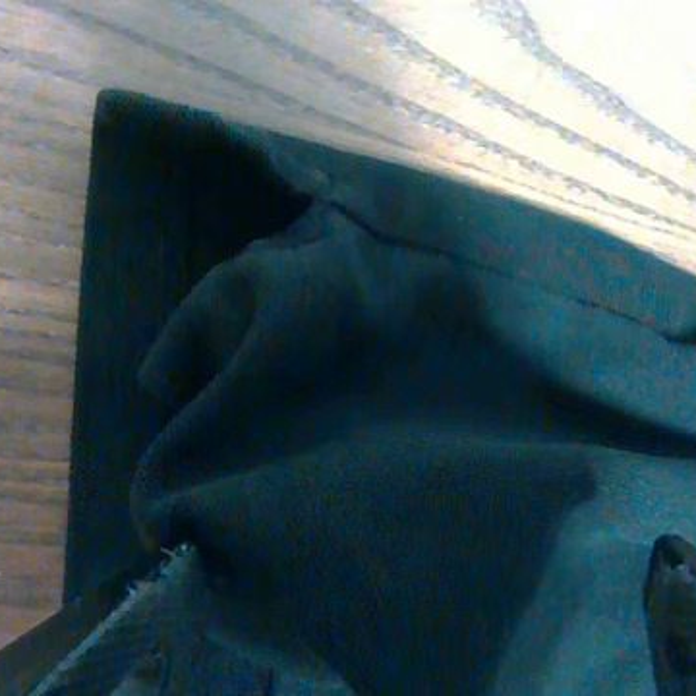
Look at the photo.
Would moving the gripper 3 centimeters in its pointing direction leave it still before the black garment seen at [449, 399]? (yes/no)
yes
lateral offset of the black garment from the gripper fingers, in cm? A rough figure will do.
right: 1 centimeter
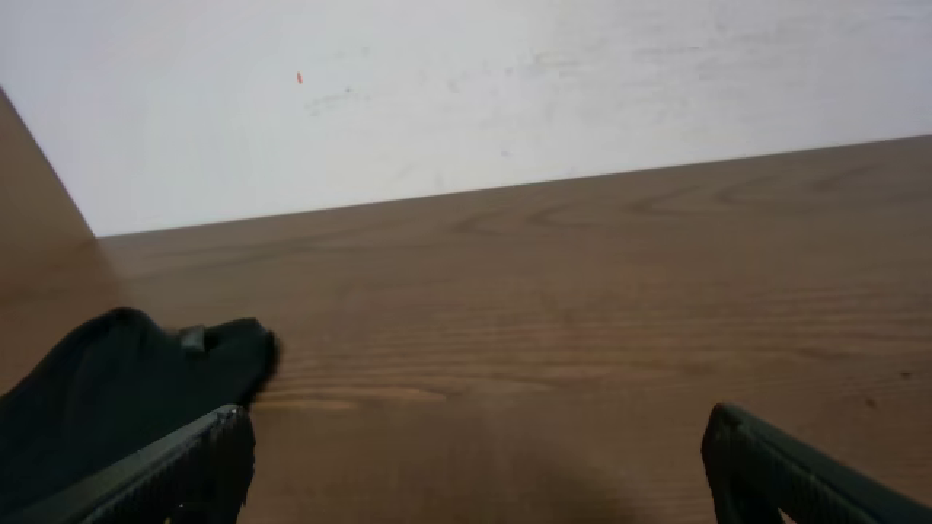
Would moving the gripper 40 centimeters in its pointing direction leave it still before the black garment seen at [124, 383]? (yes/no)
no
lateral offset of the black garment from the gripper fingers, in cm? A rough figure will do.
left: 24 centimeters
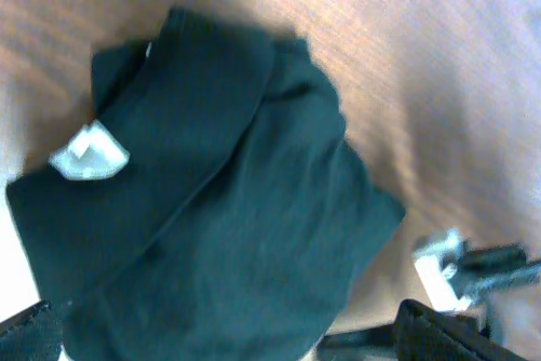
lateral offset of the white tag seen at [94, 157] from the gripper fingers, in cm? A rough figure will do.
left: 7 centimeters
